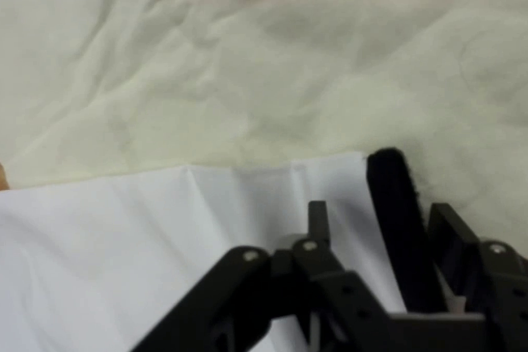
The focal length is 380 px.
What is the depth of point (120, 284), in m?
0.227
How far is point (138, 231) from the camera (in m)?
0.217
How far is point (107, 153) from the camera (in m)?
0.217
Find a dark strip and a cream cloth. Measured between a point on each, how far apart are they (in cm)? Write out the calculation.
Dark strip: pixel (401, 228), depth ≈ 15.8 cm
Cream cloth: pixel (291, 88), depth ≈ 17.7 cm
Offset across the image ≈ 7.9 cm
Depth offset = 17.7 − 15.8 = 1.9 cm
Total distance = √(offset across the image² + depth offset²) = √(7.9² + 1.9²) = 8.1 cm
